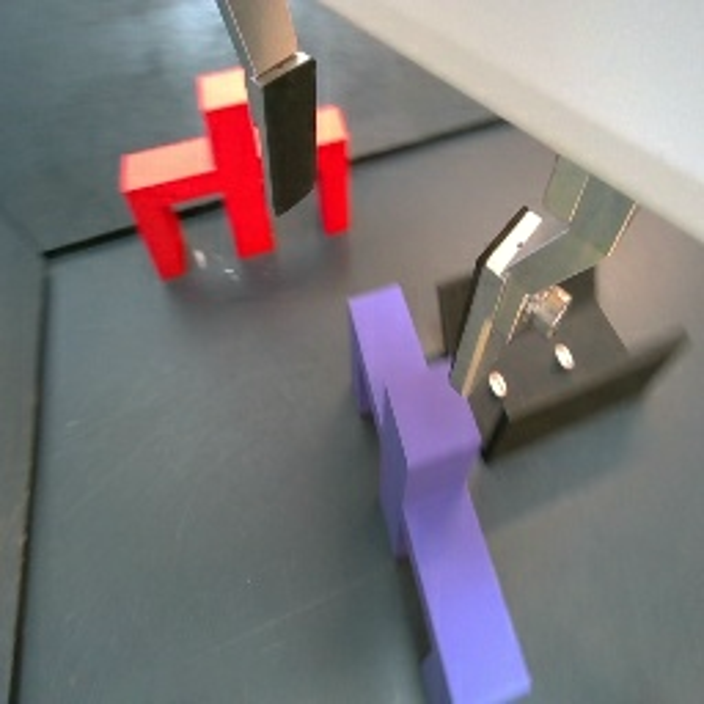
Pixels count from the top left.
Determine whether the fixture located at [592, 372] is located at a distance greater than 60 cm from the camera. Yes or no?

no

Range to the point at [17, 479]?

26.0 cm, roughly.

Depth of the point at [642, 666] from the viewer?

22.1 cm from the camera.

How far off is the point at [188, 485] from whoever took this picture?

Depth: 26.9 cm.

